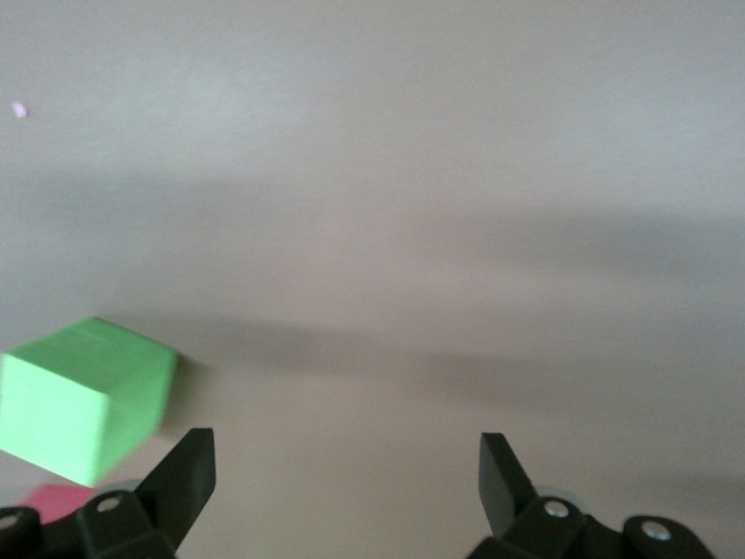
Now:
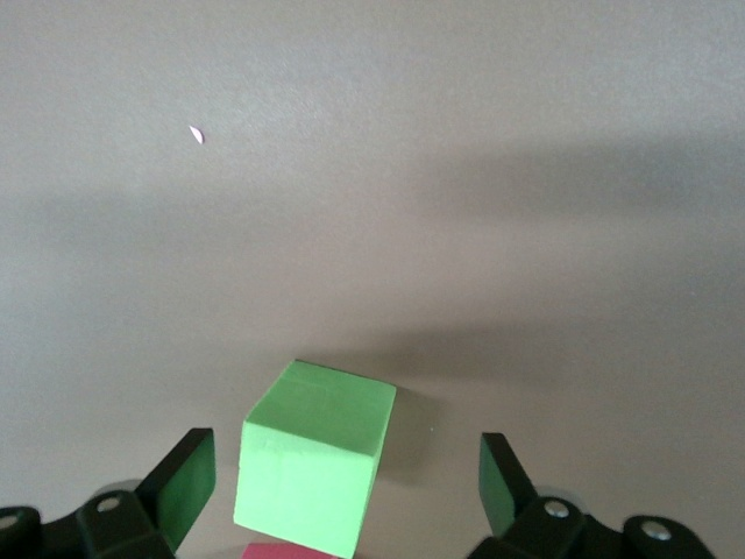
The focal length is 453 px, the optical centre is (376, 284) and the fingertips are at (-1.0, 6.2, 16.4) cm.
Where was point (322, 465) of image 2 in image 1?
[66, 398]
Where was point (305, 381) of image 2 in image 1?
[90, 334]
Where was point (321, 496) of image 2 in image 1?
[64, 426]
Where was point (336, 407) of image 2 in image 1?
[104, 356]
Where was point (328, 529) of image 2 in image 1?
[68, 456]
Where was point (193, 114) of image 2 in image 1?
[21, 92]
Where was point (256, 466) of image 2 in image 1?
[15, 395]
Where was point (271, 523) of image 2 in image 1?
[23, 448]
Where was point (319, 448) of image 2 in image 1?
[65, 383]
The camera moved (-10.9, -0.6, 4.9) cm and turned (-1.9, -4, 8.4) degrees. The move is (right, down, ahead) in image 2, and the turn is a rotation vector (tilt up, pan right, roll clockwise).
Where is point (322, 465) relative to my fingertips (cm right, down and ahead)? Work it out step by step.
Match in image 1: (66, 398)
Lens distortion: small
With the camera's turn undone = (66, 398) rotated by (1.9, 4, -8.4) degrees = (130, 417)
Shift in x = 130 - 322 = -192 px
Pixels from centre = 130 - 376 = -246 px
Depth = (focal length * move right - pixels from centre * move ahead) / shift = (453 * (-10.9) - (-246) * 4.9) / (-192) = (-4937.7 - (-1205.4)) / (-192) = -3732.3 / (-192) = 19.4 cm
Right of the camera = (x - centre x) * depth / focal length = (322 - 376) * 19.4 / 453 = -2.3 cm
Down from the camera = (y - centre y) * depth / focal length = (465 - 284) * 19.4 / 453 = 7.8 cm
From the fingertips = (right, down, depth) - fingertips = (-2.3, 7.8, 19.4) - (-1.0, 6.2, 16.4) = (-1.3, 1.6, 3.0) cm
Between the fingers? no
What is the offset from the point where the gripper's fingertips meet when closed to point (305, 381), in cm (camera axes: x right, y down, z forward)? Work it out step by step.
Match in image 1: (90, 334)
Lens distortion: small
With the camera's turn undone = (90, 334) rotated by (1.9, 4, -8.4) degrees = (142, 354)
Shift in x = 142 - 305 = -163 px
Pixels from centre = 142 - 376 = -234 px
Depth = (focal length * move right - pixels from centre * move ahead) / shift = (453 * (-10.9) - (-234) * 4.9) / (-163) = (-4937.7 - (-1146.6)) / (-163) = -3791.1 / (-163) = 23.3 cm
Right of the camera = (x - centre x) * depth / focal length = (305 - 376) * 23.3 / 453 = -3.7 cm
Down from the camera = (y - centre y) * depth / focal length = (381 - 284) * 23.3 / 453 = 5.0 cm
From the fingertips = (right, down, depth) - fingertips = (-3.7, 5.0, 23.3) - (-1.0, 6.2, 16.4) = (-2.7, -1.2, 6.9) cm
Between the fingers? no
